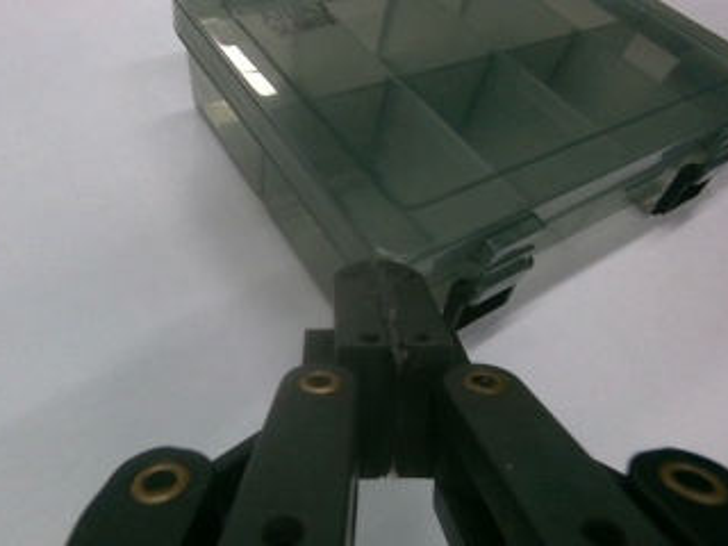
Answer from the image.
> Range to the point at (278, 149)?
approximately 13.7 centimeters
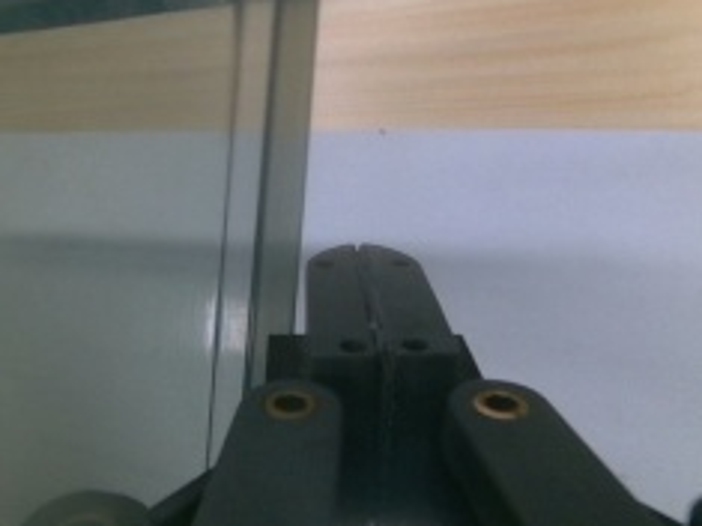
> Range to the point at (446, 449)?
approximately 7.0 centimeters
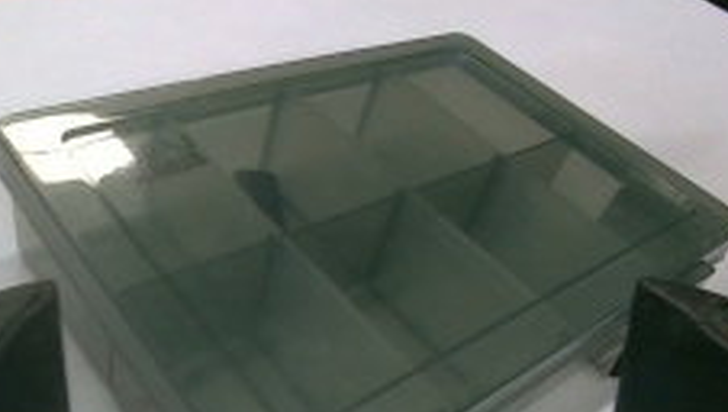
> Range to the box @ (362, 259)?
approximately 22.0 centimeters
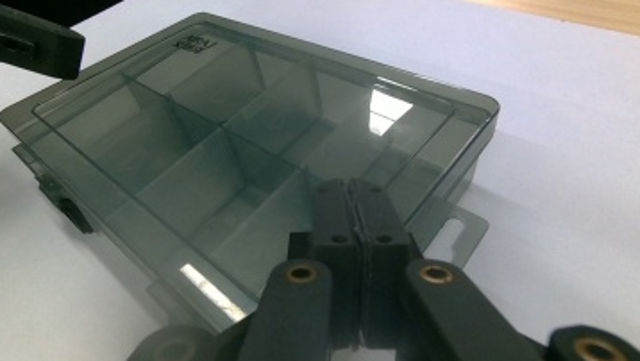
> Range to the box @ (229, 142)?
approximately 17.9 centimeters
